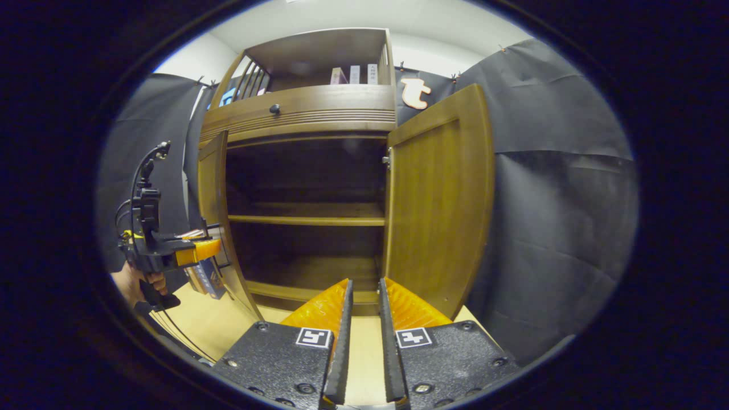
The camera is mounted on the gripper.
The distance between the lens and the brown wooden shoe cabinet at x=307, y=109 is 33.6 centimetres.
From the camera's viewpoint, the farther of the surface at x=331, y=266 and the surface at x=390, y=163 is the surface at x=331, y=266.
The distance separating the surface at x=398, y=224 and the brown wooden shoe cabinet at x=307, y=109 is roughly 34.7 centimetres.
